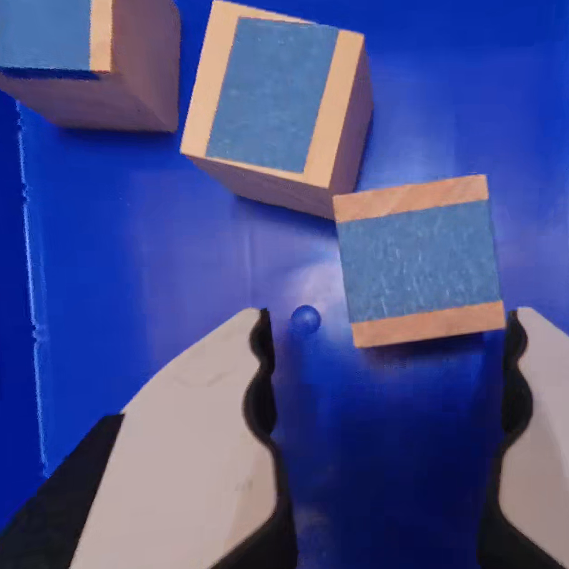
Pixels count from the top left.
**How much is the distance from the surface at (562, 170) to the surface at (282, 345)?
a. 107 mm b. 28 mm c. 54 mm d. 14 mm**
a. 107 mm

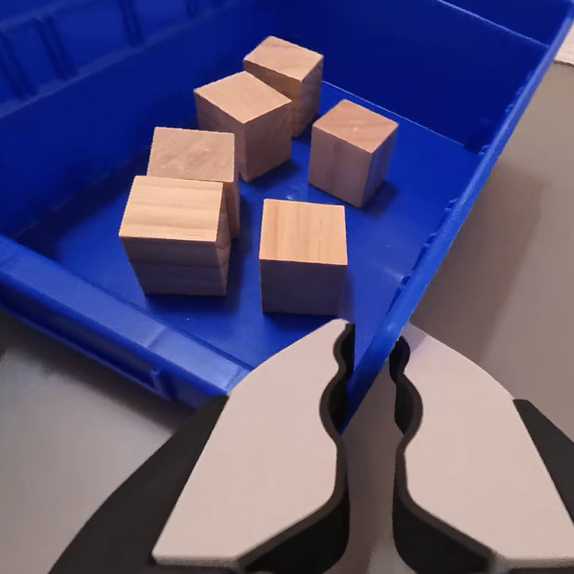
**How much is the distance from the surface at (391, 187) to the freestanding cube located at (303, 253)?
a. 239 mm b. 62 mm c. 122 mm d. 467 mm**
c. 122 mm

